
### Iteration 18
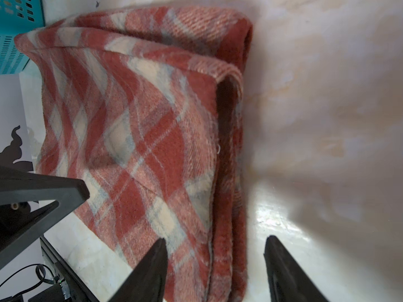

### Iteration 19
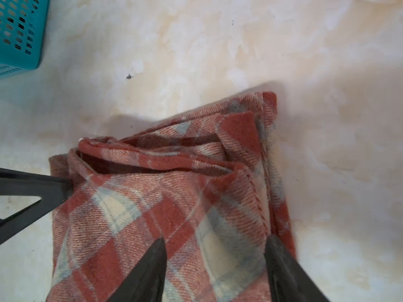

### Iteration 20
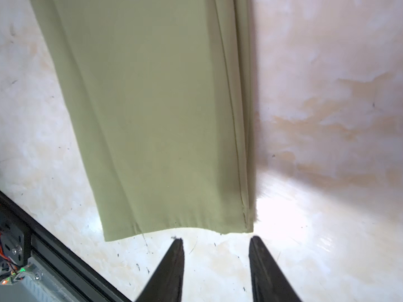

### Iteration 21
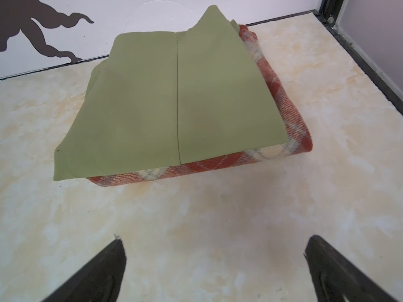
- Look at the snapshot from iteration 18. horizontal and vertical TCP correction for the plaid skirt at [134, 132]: left: 6.3 cm and up: 2.5 cm
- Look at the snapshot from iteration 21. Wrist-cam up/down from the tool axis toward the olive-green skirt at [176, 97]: up
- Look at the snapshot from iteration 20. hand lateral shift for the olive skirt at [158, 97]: left: 4.6 cm
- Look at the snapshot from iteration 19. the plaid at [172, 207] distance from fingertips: 6.7 cm
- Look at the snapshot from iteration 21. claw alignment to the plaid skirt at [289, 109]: right: 8.2 cm and up: 2.4 cm
